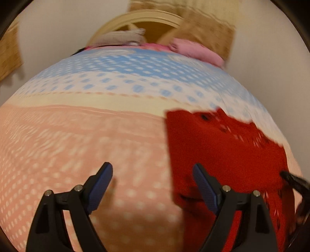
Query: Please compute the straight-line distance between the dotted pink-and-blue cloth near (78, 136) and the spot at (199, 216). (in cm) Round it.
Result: Approx. 20 cm
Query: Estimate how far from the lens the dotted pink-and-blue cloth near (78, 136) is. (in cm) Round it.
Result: Approx. 16 cm
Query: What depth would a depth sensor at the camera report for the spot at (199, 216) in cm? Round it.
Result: Approx. 10 cm
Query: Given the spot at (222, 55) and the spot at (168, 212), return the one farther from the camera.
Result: The spot at (222, 55)
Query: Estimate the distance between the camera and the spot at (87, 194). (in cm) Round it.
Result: Approx. 6 cm
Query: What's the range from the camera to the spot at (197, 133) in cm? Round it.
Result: Approx. 17 cm
